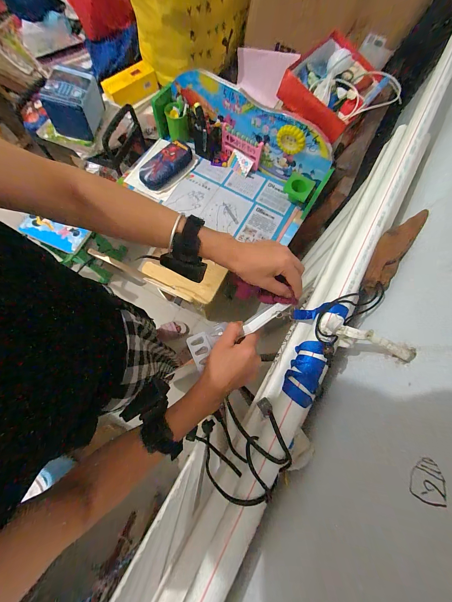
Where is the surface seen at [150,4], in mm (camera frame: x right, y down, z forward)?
(-242, -946, 721)

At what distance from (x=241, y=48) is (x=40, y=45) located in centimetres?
90.9

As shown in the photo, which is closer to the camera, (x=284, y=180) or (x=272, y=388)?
(x=272, y=388)

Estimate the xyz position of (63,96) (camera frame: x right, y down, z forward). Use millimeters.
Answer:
(-501, -632, 696)

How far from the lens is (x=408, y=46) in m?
0.731

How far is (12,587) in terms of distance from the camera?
2.828ft

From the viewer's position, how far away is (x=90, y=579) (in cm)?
88.8

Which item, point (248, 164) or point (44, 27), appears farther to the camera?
point (44, 27)

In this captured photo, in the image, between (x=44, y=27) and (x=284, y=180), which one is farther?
(x=44, y=27)

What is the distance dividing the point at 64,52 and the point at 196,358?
4.860 ft

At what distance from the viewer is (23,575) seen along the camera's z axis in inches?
35.70

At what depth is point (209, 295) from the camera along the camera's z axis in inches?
36.45

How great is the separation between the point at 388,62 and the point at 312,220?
57.6cm

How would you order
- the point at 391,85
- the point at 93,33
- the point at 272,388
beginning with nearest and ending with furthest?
the point at 272,388 < the point at 391,85 < the point at 93,33

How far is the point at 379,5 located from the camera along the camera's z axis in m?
0.695

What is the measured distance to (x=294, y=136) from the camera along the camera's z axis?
71.9 centimetres

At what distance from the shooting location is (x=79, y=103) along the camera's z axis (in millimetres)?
710

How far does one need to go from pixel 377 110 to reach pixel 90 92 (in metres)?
0.902

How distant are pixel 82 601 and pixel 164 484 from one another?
418 millimetres

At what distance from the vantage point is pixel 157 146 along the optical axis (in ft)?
2.933

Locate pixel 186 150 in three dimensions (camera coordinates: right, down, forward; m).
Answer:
(-0.152, -0.576, 0.865)

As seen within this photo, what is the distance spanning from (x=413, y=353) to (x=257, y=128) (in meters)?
0.841

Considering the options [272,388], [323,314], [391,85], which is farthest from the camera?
[391,85]
